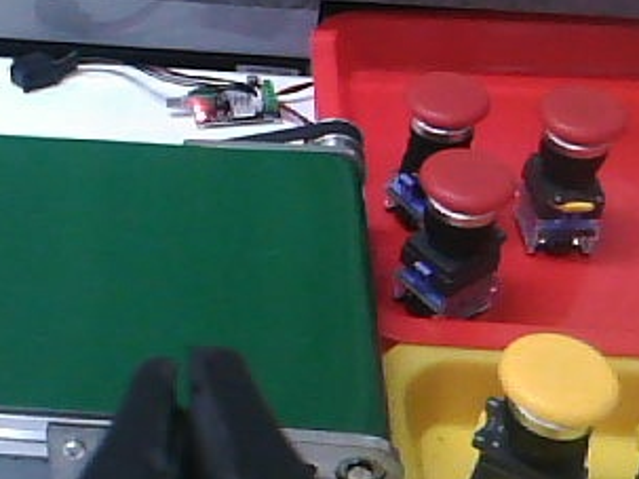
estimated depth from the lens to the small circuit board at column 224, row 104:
58.3cm
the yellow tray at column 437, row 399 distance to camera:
43.0cm
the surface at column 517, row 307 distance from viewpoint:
48.6cm
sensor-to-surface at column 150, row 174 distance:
42.9cm
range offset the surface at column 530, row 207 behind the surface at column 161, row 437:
41.1cm
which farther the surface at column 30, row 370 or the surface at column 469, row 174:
the surface at column 469, row 174
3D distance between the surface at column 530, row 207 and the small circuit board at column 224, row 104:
18.0cm
